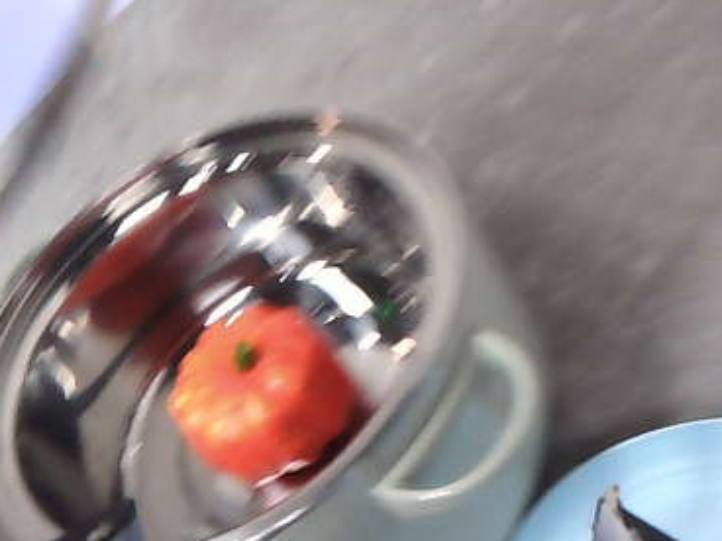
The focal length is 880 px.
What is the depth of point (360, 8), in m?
0.701
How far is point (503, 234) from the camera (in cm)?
50.4
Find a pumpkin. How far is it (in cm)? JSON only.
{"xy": [259, 391], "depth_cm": 37.0}
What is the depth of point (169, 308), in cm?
46.8
